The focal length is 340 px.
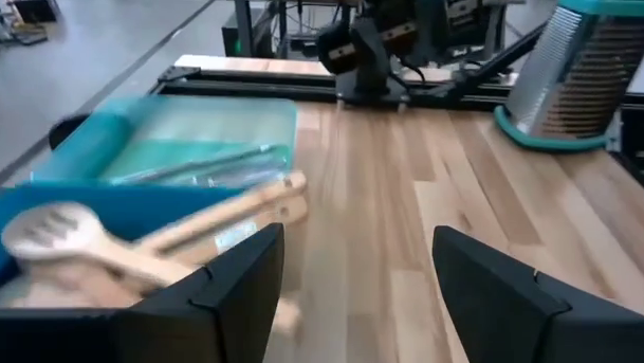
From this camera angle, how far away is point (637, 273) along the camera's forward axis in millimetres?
351

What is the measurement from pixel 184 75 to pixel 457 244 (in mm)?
665

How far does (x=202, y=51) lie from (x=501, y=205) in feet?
11.025

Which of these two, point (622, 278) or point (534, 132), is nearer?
point (622, 278)

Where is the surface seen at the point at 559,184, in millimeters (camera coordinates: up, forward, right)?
(-4, 461, 329)

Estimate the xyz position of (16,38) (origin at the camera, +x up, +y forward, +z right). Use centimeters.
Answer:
(133.5, 327.1, -285.7)

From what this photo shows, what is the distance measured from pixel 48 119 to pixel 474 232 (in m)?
2.772

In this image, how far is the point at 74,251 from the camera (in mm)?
290

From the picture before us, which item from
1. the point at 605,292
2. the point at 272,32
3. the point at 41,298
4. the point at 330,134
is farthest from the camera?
the point at 272,32

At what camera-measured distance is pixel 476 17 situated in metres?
0.373

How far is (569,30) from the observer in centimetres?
43.0

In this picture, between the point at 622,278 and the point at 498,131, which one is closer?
the point at 622,278

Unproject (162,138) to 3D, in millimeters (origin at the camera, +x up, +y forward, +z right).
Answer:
(65, 519, -239)

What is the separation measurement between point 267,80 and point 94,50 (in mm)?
3351

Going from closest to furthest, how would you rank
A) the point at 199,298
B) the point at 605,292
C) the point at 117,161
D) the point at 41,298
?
the point at 199,298, the point at 41,298, the point at 605,292, the point at 117,161

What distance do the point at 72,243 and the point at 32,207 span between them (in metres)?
0.087

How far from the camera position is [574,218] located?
0.412m

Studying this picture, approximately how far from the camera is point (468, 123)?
57.9cm

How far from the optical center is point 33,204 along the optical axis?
0.340m

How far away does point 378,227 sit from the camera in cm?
39.9

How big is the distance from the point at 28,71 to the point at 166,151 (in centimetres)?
326.9

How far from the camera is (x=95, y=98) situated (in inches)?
98.09

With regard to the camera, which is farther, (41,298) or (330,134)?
(330,134)
